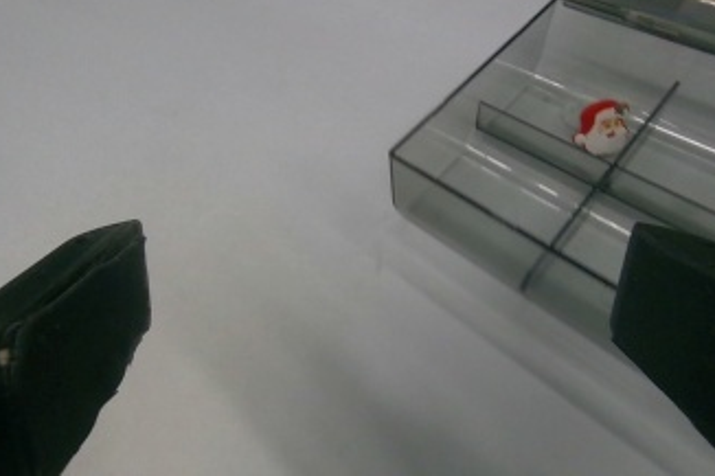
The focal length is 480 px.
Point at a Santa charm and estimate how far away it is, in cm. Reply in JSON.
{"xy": [599, 137], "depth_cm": 20.7}
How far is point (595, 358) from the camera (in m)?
0.168
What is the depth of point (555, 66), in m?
0.239
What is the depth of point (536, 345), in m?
0.173
